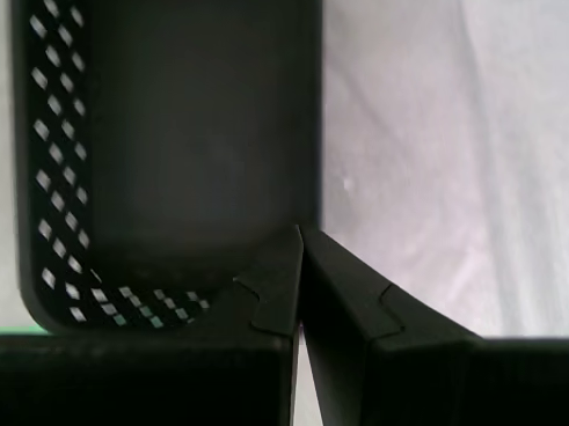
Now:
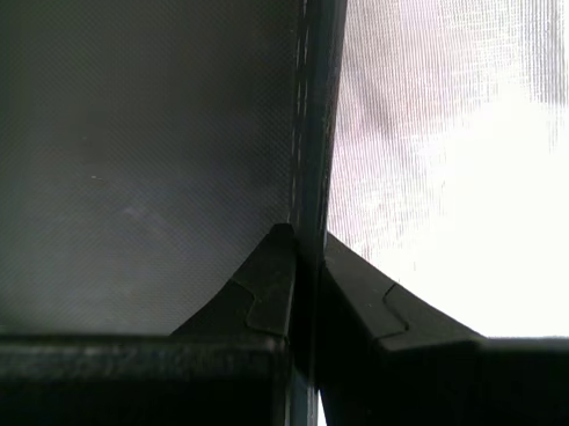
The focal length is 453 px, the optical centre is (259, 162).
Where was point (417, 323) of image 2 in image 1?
on the gripper
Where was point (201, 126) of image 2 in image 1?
[249, 108]
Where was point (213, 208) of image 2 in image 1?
[260, 158]
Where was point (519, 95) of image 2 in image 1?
[447, 73]
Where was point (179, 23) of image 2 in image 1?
[233, 49]
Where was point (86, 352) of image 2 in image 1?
on the gripper
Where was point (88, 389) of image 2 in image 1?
on the gripper
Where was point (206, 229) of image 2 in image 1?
[256, 172]
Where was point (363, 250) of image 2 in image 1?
[354, 179]
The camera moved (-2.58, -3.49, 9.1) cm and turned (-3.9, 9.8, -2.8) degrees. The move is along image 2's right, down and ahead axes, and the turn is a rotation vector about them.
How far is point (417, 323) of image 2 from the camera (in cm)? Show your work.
Match in image 1: it moves with the camera, so can't triangulate
Depth ≈ 6.1 cm
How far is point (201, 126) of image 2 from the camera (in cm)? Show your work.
Match in image 1: (249, 108)
Lens distortion: small
Without the rotation = (249, 108) rotated by (3.9, -9.8, 2.8) degrees = (173, 73)
Disparity in y = 73 - 126 = -53 px
Pixels from centre = 73 - 162 = -89 px
Depth = (focal length · move down - pixels from centre · move ahead) / disparity = (453 · (-3.49) - (-89) · 9.1) / (-53) = (-1580.97 - (-809.9)) / (-53) = -771.07 / (-53) = 14.5 cm
